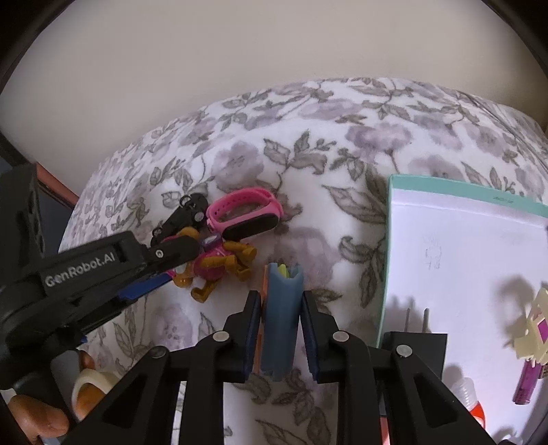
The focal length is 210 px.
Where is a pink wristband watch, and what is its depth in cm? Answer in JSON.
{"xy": [261, 220], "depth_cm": 15.9}
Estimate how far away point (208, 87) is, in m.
0.301
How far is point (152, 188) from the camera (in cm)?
27.1
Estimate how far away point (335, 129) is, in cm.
19.5
